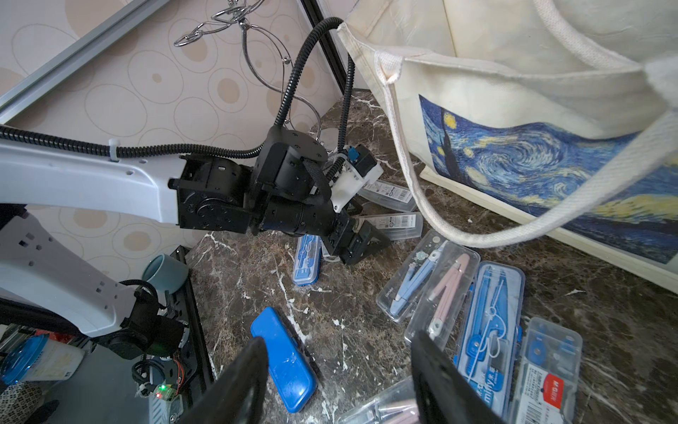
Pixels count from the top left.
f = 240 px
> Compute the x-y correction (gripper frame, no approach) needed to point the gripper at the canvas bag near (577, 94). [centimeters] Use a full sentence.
Aligning the claw with the canvas bag near (577, 94) in the tool frame takes 13.9 cm right and 8.3 cm up.
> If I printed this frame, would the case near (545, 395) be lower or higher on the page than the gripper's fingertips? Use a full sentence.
The case near (545, 395) is lower in the frame.
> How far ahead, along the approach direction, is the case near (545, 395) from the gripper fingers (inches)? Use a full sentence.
The fingertips would draw even with the case near (545, 395) after a forward move of 2.5 in.
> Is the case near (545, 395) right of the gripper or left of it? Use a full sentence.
To grasp the case near (545, 395), the jaws have to slide right.
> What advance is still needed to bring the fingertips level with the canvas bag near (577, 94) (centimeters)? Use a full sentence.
The forward distance from the fingertips along the tool axis to the canvas bag near (577, 94) is 9.0 cm.
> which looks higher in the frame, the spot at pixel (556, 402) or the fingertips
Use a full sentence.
In the frame, the fingertips appear higher than the spot at pixel (556, 402).
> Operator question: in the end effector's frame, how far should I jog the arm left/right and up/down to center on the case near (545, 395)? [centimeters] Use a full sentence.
In the gripper's frame, pointing the fingers straight at the case near (545, 395) calls for a shift of 19.1 cm right and 15.2 cm down.
